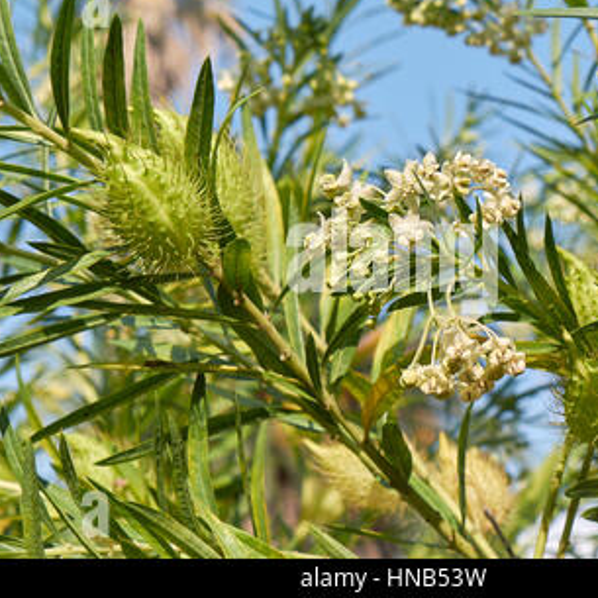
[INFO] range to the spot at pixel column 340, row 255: 543 millimeters
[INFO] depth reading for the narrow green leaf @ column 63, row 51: 542 millimeters
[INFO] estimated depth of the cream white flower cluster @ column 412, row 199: 539 millimeters
